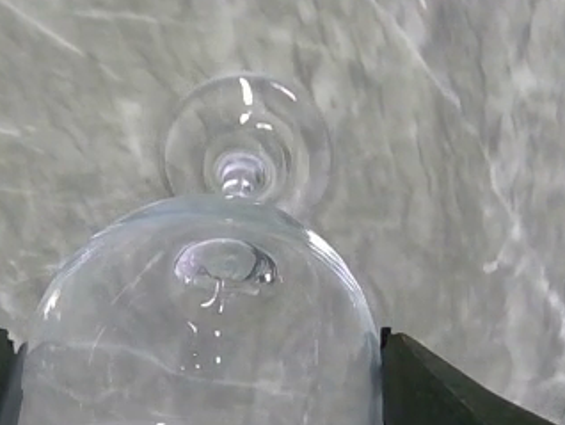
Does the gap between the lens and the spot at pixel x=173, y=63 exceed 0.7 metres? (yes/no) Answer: No
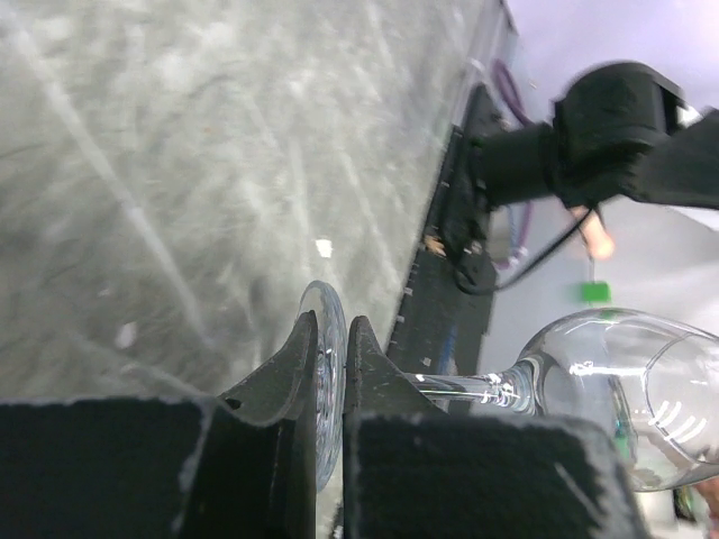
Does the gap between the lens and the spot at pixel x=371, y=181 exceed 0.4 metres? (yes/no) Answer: No
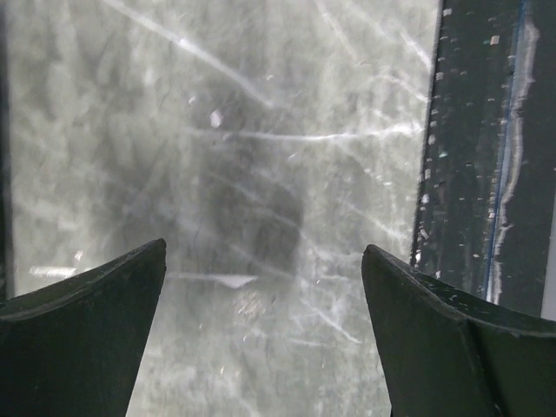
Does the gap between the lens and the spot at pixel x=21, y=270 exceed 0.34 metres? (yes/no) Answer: No
